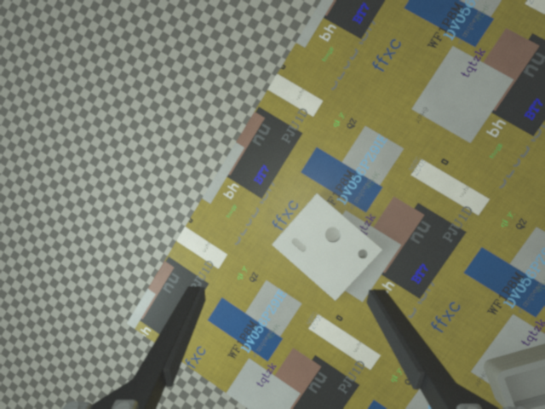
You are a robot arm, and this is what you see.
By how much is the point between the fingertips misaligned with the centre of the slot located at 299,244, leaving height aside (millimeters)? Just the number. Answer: 12
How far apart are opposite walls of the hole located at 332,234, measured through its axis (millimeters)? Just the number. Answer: 19
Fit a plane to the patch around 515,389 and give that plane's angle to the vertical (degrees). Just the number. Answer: 90
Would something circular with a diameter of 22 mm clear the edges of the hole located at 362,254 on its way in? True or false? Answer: False.
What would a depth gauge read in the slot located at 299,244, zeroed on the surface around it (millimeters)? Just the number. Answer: 3
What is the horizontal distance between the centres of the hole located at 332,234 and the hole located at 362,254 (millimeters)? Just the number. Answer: 41
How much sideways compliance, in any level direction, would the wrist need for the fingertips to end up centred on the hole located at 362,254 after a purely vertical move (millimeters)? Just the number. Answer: 87
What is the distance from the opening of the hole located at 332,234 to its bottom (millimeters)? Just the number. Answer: 8
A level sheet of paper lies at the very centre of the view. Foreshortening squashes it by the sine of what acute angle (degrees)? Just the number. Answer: 85
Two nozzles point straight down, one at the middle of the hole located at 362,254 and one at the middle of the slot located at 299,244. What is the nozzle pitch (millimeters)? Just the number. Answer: 75
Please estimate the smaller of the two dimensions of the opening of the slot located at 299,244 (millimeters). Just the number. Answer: 8
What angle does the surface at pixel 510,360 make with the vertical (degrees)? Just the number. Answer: 0
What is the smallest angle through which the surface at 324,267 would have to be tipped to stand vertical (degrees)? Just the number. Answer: 90
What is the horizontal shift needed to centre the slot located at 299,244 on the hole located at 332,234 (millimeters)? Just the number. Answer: 42
